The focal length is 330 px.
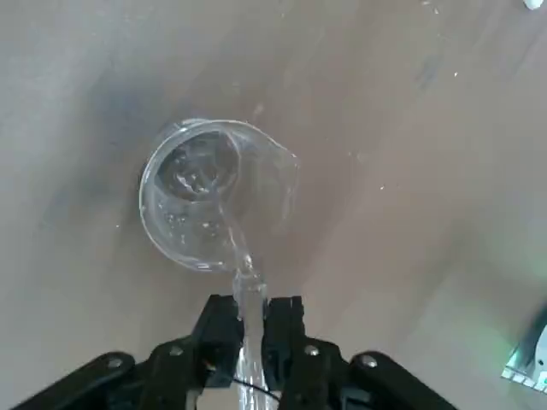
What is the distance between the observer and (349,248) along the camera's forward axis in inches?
12.83

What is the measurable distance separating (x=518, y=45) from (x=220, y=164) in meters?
0.32

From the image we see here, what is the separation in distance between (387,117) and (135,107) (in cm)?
20.9

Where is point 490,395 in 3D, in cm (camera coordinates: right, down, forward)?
(33.8, 29.6, 51.9)

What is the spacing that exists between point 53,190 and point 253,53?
16.8 cm

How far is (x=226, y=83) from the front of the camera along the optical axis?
0.24 m

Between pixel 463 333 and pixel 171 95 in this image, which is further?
pixel 463 333

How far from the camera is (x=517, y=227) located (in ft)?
1.36

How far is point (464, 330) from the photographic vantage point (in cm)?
44.1

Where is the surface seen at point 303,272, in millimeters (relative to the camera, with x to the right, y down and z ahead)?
(26, 61, 315)

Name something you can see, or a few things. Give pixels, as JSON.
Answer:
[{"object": "clear test tube", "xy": [249, 299]}, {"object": "glass beaker", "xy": [209, 195]}]

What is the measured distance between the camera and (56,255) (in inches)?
9.21

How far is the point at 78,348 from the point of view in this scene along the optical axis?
0.26 m

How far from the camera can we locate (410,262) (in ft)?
1.19

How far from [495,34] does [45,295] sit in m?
0.45

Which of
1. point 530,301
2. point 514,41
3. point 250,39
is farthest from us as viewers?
point 530,301

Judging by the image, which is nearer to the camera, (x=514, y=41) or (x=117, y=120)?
(x=117, y=120)

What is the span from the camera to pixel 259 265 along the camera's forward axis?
0.30m
